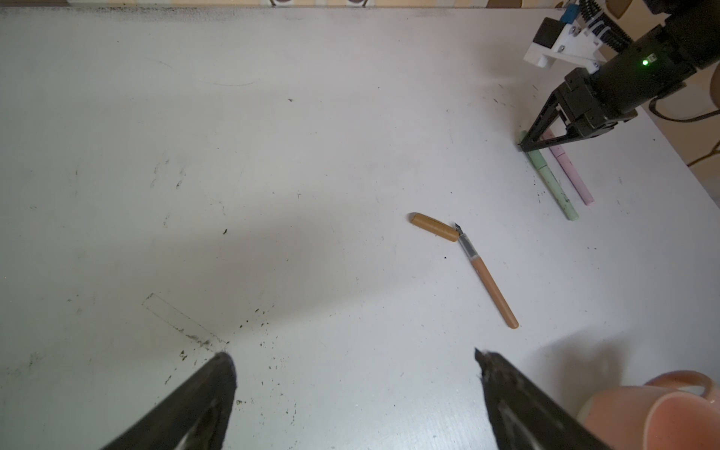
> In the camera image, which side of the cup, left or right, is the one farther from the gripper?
Right.
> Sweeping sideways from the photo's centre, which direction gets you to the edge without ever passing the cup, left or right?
Left.
